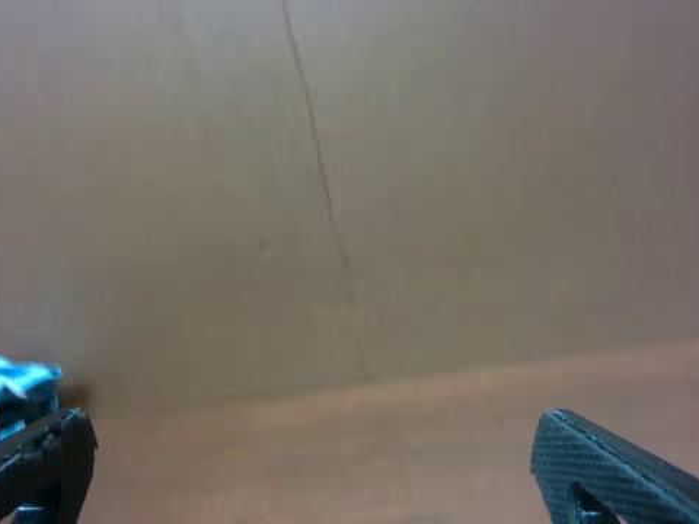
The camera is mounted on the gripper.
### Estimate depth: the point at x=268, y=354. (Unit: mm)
approximately 672 millimeters

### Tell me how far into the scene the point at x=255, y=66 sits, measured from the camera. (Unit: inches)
approximately 22.5 inches

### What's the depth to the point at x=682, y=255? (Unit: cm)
approximately 57.6 centimeters

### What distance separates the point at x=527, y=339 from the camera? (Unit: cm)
approximately 61.9 centimeters

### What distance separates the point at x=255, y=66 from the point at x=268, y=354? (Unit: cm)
approximately 38.7 centimeters

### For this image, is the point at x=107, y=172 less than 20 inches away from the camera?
no

